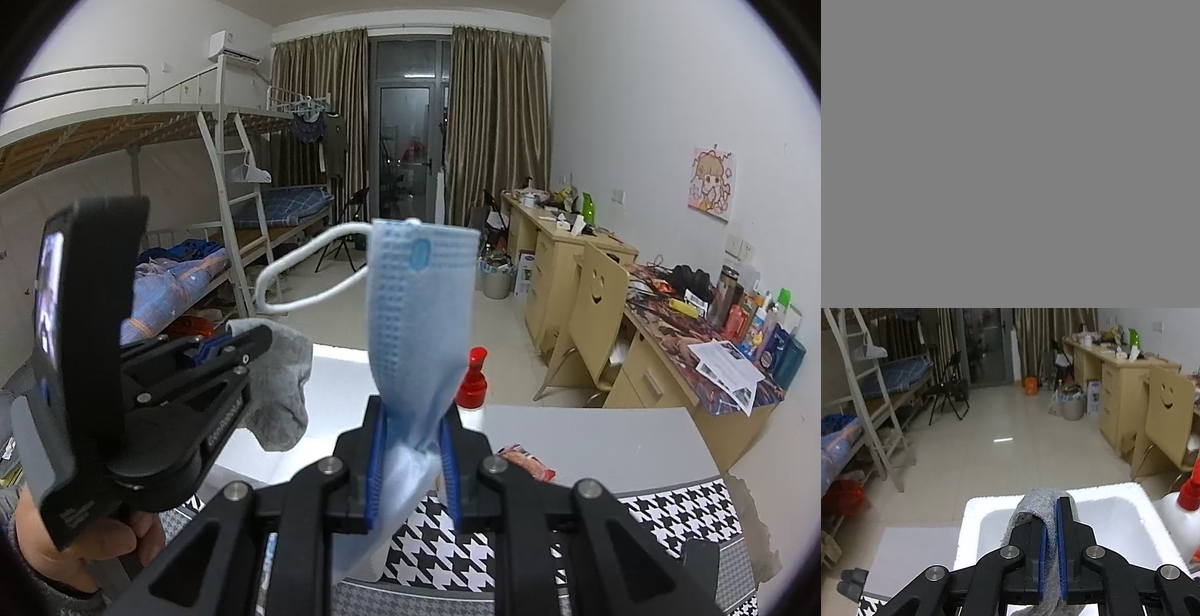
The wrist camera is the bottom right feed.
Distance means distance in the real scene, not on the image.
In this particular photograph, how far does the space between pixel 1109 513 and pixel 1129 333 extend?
8.342ft

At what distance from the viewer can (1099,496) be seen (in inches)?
8.53

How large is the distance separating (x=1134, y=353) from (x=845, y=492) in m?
2.291

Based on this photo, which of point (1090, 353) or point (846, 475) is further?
point (1090, 353)

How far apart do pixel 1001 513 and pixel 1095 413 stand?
95.11 inches

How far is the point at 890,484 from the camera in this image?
6.027 ft

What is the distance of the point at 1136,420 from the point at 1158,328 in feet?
3.014

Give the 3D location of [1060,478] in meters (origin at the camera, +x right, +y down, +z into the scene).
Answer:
(0.349, 0.119, 1.687)

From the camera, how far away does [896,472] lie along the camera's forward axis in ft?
6.500

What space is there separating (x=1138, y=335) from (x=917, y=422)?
273.4 cm

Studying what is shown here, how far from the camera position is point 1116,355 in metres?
1.637

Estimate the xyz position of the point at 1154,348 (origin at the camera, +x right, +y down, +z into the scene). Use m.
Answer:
(1.283, -1.035, 1.737)

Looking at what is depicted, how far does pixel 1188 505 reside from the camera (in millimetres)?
189

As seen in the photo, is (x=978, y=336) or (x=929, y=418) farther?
(x=978, y=336)

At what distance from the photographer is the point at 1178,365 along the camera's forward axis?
1.409m

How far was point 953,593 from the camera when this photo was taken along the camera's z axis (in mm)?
69

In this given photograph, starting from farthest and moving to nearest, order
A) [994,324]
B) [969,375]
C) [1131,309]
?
[969,375], [994,324], [1131,309]

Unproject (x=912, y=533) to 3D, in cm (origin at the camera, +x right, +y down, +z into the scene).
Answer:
(-18.7, 13.5, 41.4)

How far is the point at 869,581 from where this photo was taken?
32.5 centimetres

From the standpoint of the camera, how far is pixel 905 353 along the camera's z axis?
3218 mm

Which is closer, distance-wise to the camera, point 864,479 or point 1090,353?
point 864,479

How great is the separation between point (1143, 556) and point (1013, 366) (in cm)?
368.1

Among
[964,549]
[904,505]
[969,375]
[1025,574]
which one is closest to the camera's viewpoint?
[1025,574]
